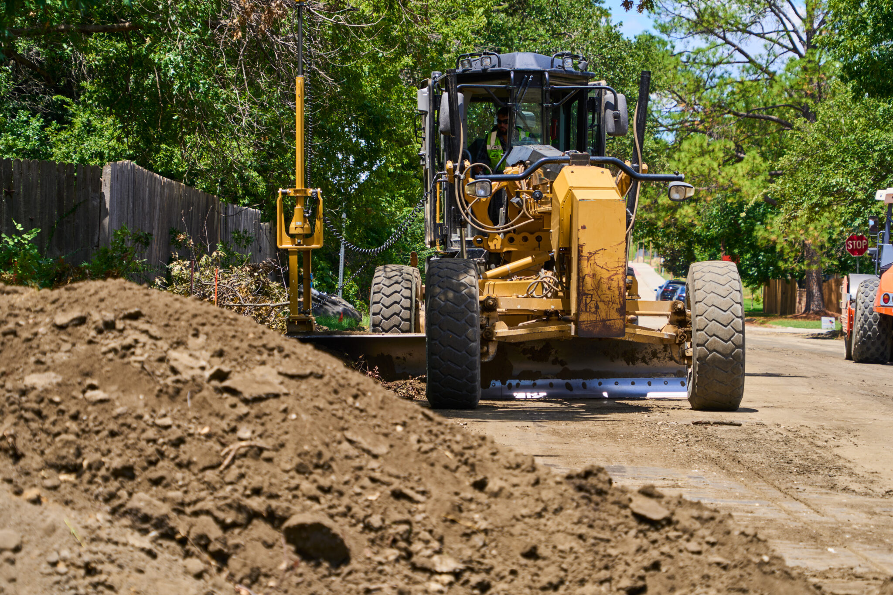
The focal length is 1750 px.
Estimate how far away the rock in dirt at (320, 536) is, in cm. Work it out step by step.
Edge pixels: (292, 516), (343, 562)
True span ≈ 25.1 cm
Span in the image = √((343 − 292)² + (562 − 516)²) = 69 px
Depth = focal length × true span ÷ span in the image = 1750 × 25.1 ÷ 69 = 636.6 cm
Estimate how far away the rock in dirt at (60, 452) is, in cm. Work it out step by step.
Edge pixels: (44, 455), (80, 455)
True span ≈ 14.3 cm
Span in the image = 80 − 44 = 36 px
Depth = focal length × true span ÷ span in the image = 1750 × 14.3 ÷ 36 = 695.1 cm
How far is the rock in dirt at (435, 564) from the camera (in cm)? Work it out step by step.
Edge pixels: (412, 564), (463, 564)
True span ≈ 18.7 cm
Span in the image = 463 − 412 = 51 px
Depth = focal length × true span ÷ span in the image = 1750 × 18.7 ÷ 51 = 641.7 cm
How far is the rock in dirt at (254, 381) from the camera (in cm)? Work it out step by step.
Edge pixels: (221, 387), (278, 375)
True span ≈ 26.3 cm
Span in the image = √((278 − 221)² + (387 − 375)²) = 58 px
Depth = focal length × true span ÷ span in the image = 1750 × 26.3 ÷ 58 = 793.5 cm
